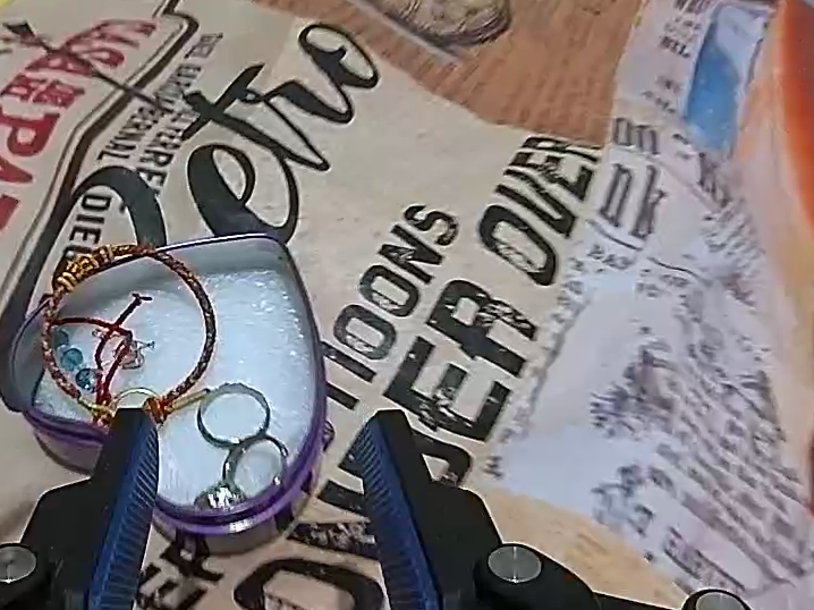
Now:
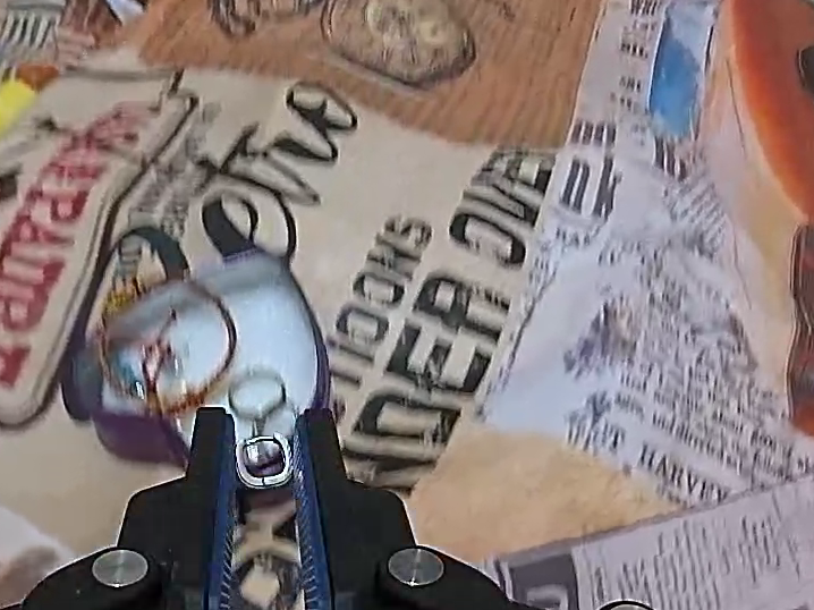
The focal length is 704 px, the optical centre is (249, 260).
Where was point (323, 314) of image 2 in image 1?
[322, 312]
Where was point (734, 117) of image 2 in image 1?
[771, 142]
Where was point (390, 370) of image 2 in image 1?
[393, 393]
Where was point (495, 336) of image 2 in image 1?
[518, 367]
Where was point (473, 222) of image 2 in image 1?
[505, 221]
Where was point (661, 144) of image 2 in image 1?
[704, 161]
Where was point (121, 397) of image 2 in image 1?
[65, 393]
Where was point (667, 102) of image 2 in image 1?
[704, 112]
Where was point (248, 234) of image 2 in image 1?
[242, 197]
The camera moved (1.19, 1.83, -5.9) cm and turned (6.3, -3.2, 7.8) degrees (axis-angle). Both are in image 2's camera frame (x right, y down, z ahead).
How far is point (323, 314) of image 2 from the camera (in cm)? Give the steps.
In image 1: (322, 312)
Lens distortion: small
With the camera's turn undone = (322, 312) rotated by (-6.3, 3.2, -7.8) degrees = (375, 378)
Parallax in y = 378 - 314 = 64 px
Pixels from centre = 378 - 260 = 118 px
Depth = (focal length * move down - pixels from centre * move ahead) / parallax = (704 * 1.83 - 118 * (-5.9)) / 64 = (1288.32 - (-696.2)) / 64 = 1984.52 / 64 = 31.0 cm
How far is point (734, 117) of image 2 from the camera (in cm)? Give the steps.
In image 1: (771, 142)
Lens distortion: too large to triangulate
Depth by eye: about 47.7 cm
